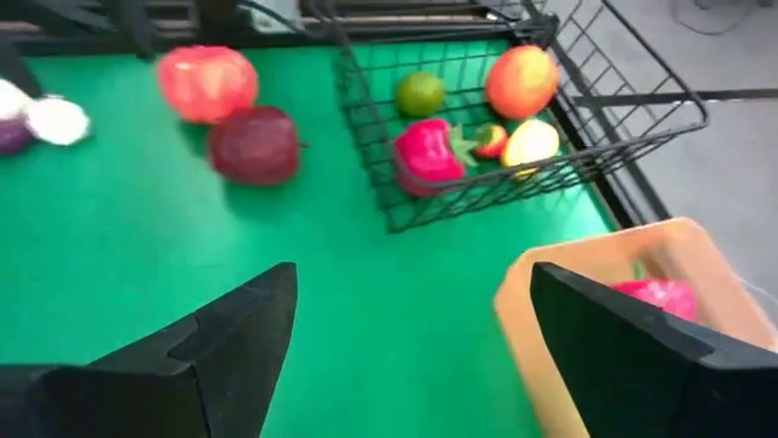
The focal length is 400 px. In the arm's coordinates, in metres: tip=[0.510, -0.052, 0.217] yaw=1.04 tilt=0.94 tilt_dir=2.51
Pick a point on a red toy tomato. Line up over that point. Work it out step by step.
Red toy tomato: at (209, 79)
Going straight down, the gripper lands at: (358, 400)
Gap right in the image: about -0.143 m
Gap up in the image: about 0.234 m
Image right, in the arm's axes = (cos(yaw), sin(yaw)) = (cos(1.04), sin(1.04)) = (0.506, 0.862)
Image up, in the arm's axes = (-sin(yaw), cos(yaw)) = (-0.862, 0.506)
Move = gap right * image right + gap up * image up = -0.143 * (0.506, 0.862) + 0.234 * (-0.862, 0.506) = (-0.274, -0.005) m
Target = tip + move = (0.510, -0.052) + (-0.274, -0.005) = (0.236, -0.057) m
Distance to move = sqrt((-0.274)^2 + (-0.005)^2) = 0.274 m
Lined up before the move (within 0.02 m)? 0.274 >= 0.02, so no
